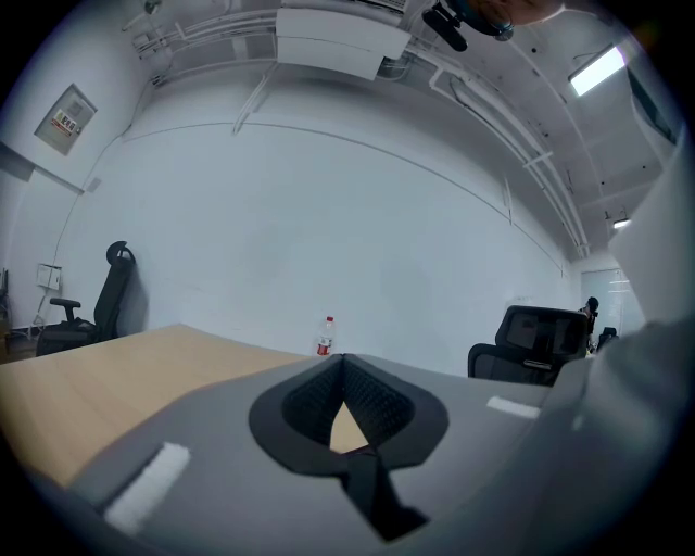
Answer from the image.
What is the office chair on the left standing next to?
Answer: The chair on the left is standing next to the white wall.
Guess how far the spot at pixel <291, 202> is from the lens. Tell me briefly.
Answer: About 33.4 inches.
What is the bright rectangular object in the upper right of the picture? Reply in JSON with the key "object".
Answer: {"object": "ceiling light"}
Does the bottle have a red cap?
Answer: Yes, the bottle has a red cap.
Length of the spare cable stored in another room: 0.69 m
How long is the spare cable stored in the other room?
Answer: The spare cable is 0.69 m long.
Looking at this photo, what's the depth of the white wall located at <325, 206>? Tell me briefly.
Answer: Looks like 34.9 inches.
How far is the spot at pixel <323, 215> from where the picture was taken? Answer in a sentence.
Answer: The spot at pixel <323, 215> sits about 34.7 inches away.
